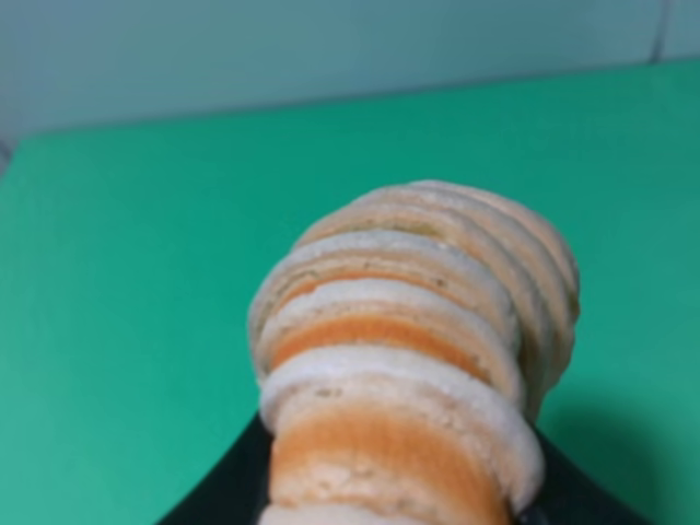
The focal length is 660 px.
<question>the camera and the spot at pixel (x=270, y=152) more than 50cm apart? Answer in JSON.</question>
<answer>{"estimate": false}</answer>
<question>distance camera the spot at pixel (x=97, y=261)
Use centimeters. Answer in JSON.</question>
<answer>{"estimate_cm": 35.9}</answer>
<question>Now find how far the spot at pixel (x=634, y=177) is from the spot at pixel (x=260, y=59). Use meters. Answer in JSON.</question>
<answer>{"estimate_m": 0.234}</answer>
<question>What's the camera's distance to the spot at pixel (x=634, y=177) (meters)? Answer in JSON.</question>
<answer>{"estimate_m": 0.339}</answer>
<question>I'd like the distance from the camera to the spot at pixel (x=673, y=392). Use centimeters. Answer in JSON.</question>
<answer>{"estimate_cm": 25.5}</answer>
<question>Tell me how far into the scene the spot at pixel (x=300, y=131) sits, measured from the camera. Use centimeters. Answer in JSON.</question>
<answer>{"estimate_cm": 41.4}</answer>
